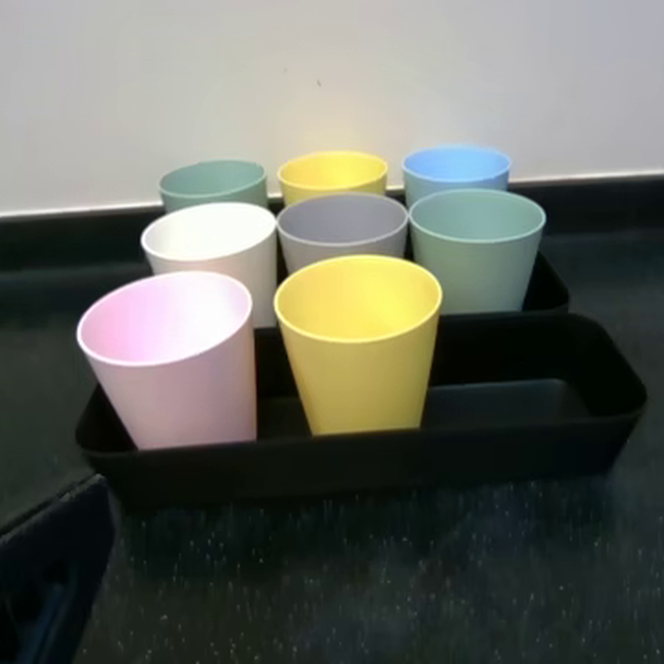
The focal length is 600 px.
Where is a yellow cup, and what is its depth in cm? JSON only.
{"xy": [358, 303], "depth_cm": 31.9}
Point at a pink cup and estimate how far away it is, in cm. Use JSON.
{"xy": [165, 332], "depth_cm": 30.5}
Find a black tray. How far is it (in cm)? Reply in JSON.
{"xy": [537, 393], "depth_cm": 34.8}
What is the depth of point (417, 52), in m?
0.459
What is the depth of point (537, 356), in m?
0.349
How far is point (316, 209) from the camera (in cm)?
37.9
